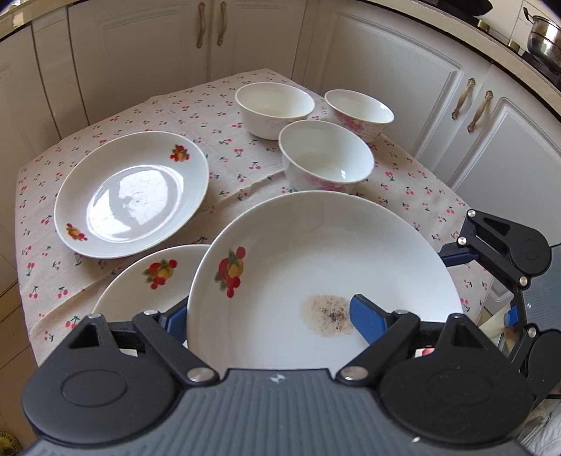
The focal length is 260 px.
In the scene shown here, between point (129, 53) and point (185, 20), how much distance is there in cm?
17.0

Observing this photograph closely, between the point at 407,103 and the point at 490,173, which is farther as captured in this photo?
the point at 407,103

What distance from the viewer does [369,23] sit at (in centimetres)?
56.3

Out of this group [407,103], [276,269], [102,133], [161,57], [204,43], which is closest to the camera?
[276,269]

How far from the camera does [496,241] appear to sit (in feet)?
0.505

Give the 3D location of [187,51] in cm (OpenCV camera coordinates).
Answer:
(-25.0, -50.7, 55.6)

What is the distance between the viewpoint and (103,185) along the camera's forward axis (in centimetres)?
26.6

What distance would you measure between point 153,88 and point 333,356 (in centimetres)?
74.2

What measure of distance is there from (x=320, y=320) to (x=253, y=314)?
41 mm

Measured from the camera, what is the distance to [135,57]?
0.463 metres

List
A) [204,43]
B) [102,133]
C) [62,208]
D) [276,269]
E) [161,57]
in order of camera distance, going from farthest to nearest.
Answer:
[204,43], [161,57], [102,133], [62,208], [276,269]

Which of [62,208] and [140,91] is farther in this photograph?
[140,91]

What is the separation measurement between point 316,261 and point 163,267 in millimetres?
123

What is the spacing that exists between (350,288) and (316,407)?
0.126 meters

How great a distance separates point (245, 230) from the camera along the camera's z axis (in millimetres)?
155

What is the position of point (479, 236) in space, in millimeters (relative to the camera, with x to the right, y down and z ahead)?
(168, 1, 171)

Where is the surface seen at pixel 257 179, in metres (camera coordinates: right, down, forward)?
(-0.024, -0.067, 0.302)

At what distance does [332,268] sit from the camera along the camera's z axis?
16.9 cm

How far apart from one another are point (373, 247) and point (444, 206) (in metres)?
0.239

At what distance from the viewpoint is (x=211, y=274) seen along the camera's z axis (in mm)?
138

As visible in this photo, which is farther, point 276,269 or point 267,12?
point 267,12

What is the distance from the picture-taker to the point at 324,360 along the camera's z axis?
13.9 centimetres

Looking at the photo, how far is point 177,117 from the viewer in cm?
36.0
